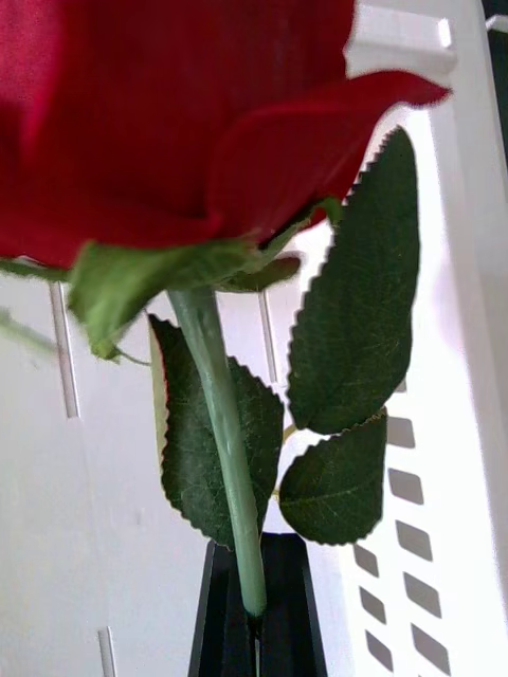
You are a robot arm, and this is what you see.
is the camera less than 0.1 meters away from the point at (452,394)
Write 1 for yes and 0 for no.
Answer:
0
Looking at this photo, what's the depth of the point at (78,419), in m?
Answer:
0.201 meters.
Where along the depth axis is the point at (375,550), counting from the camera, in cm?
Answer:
21.4 centimeters.
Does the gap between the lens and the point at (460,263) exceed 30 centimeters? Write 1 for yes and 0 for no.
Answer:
0
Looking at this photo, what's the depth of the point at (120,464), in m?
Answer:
0.206 meters.
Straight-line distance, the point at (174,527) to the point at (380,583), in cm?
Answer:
11.0 centimeters.
